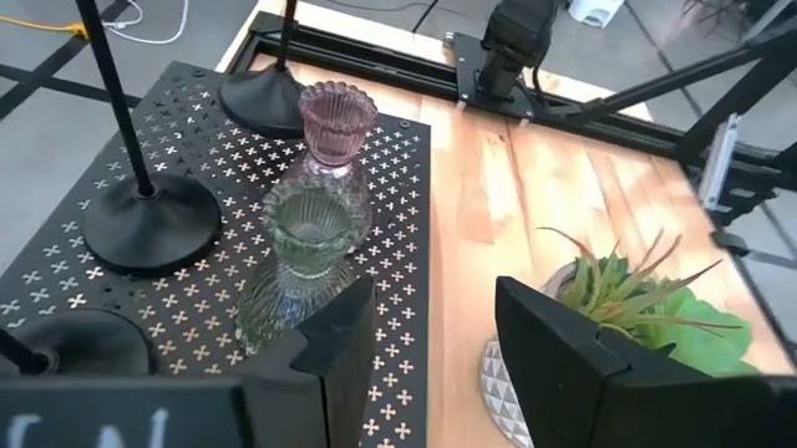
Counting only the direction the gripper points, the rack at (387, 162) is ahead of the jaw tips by 21.5cm.
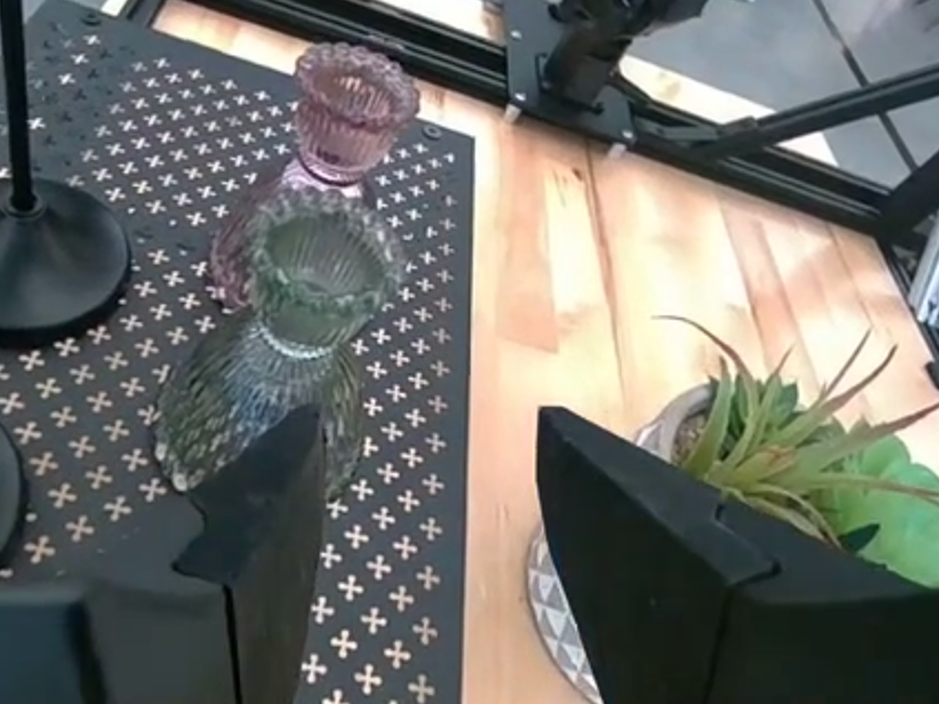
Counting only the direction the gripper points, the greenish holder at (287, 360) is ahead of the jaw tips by 7.7cm.
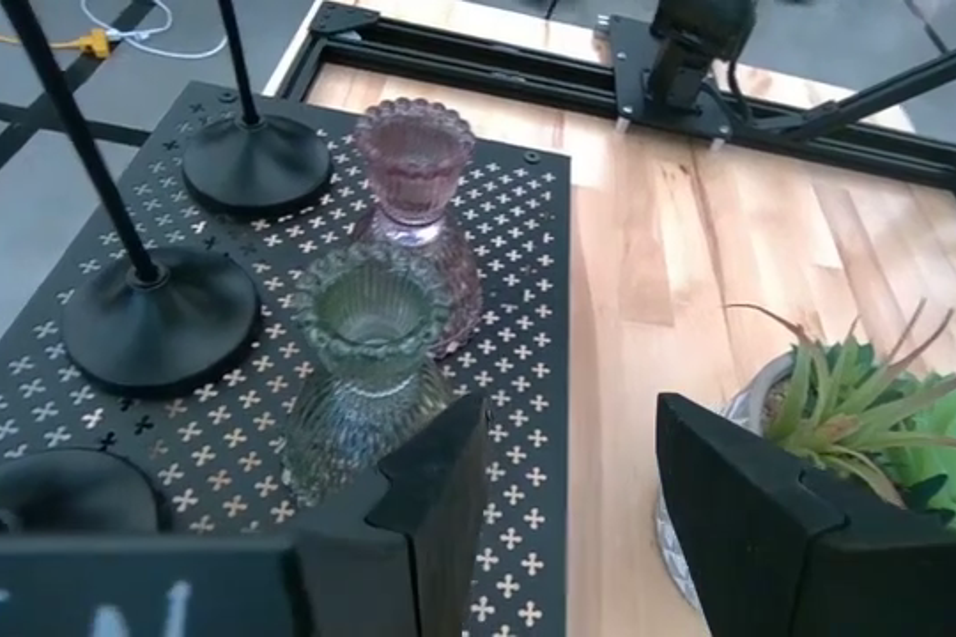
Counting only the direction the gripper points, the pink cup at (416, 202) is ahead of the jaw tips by 9.7cm.
